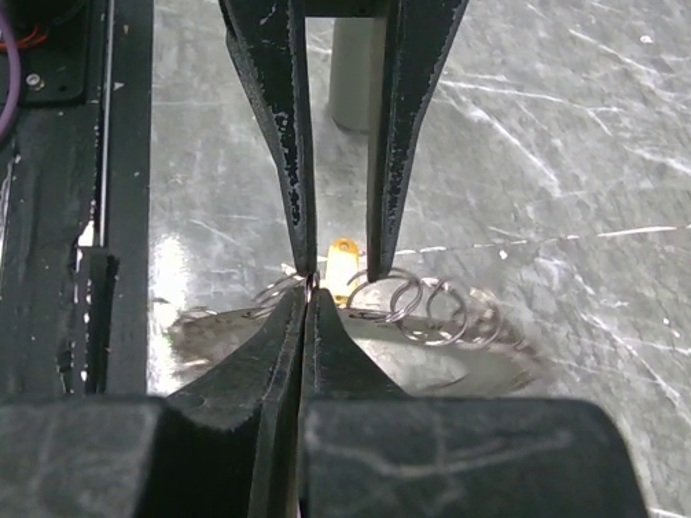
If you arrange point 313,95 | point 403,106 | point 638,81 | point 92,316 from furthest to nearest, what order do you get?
1. point 638,81
2. point 313,95
3. point 92,316
4. point 403,106

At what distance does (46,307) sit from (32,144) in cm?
13.0

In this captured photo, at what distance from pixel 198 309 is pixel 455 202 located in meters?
0.20

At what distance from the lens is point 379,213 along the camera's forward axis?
130 mm

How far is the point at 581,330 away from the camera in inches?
15.07

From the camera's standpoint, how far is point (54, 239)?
375mm

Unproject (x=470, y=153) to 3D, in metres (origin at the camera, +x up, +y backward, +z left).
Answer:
(0.083, -0.424, -0.098)

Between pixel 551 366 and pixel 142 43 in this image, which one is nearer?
pixel 551 366

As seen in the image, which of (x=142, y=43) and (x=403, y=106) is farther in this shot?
(x=142, y=43)

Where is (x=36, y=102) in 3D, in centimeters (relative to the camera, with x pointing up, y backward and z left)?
(12.2, -40.5, 24.1)

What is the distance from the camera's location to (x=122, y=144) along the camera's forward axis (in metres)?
0.41

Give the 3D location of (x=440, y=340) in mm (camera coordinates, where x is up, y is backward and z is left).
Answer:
(-55, -373, -64)

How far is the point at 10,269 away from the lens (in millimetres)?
363

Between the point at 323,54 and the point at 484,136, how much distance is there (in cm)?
15.0

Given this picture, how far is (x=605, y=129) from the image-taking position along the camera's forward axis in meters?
0.44

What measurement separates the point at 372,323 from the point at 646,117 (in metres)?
0.29

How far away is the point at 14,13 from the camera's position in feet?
1.33

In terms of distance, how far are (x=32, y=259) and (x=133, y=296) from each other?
0.08m

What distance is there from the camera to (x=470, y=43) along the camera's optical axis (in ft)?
1.51

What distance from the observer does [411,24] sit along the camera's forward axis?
0.350 feet

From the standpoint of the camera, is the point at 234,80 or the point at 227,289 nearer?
the point at 227,289

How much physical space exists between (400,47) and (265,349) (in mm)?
66

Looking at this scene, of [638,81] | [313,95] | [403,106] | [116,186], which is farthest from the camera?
[638,81]
